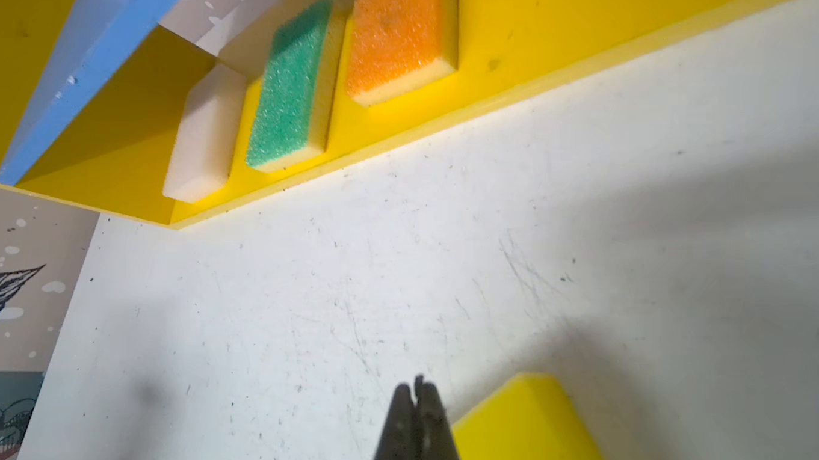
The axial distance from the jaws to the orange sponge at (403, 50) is 16.0 cm.
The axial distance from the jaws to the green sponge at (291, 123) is 19.7 cm.
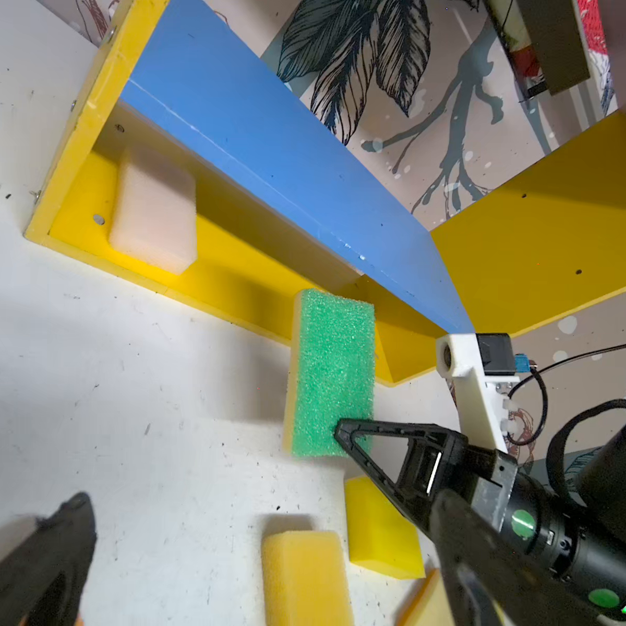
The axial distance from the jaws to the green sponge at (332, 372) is 16.2 cm.
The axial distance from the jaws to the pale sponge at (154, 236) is 23.4 cm.
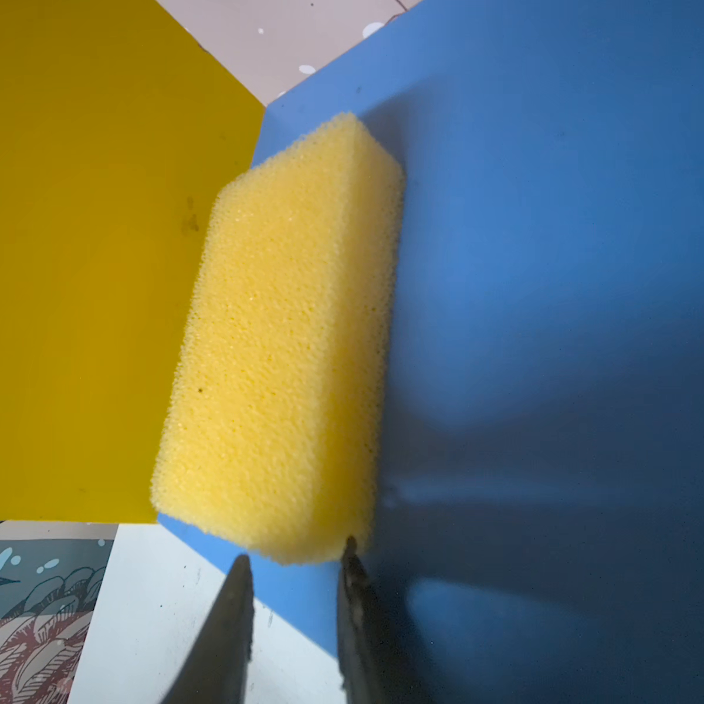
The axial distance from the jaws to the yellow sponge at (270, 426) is 1.6 cm.
